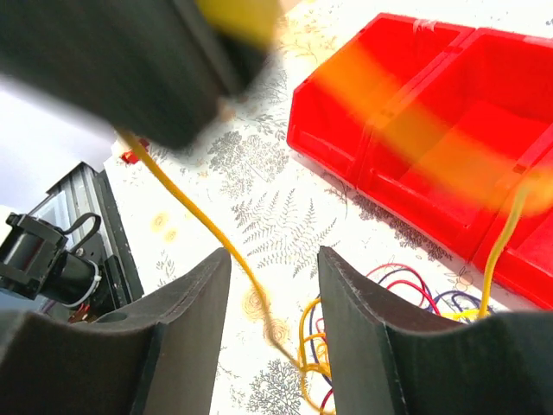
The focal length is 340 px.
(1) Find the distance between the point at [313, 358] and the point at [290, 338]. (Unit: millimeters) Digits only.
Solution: 28
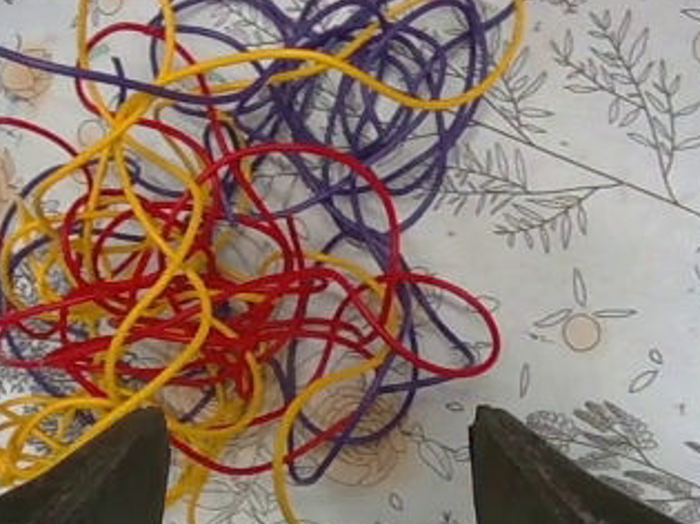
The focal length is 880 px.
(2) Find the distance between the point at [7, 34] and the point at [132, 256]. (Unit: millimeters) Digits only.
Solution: 89
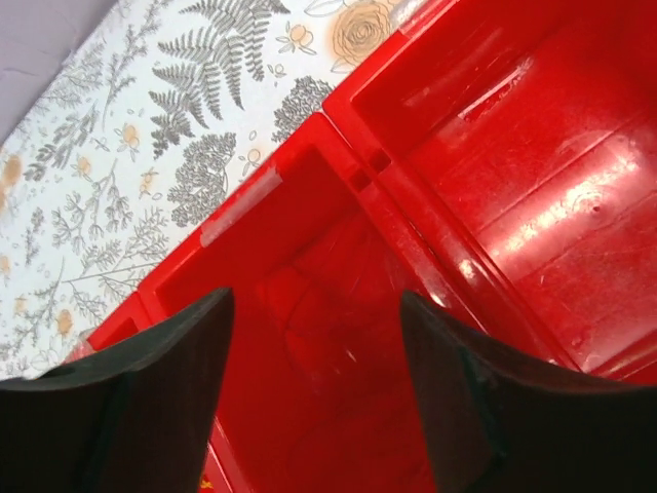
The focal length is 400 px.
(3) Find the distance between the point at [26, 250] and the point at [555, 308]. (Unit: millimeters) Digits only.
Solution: 419
